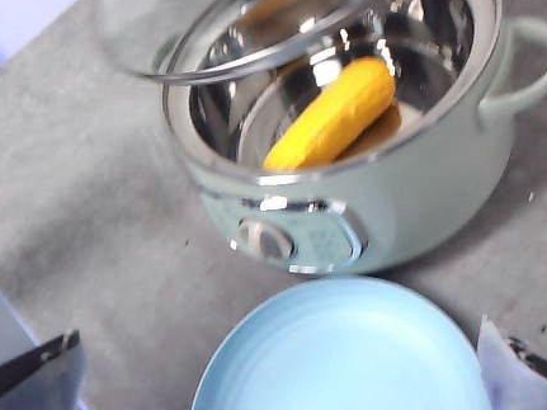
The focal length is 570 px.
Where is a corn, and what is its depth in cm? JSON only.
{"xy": [330, 114], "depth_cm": 42.4}
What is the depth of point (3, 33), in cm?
135.6
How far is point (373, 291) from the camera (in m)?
0.41
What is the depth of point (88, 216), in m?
0.58
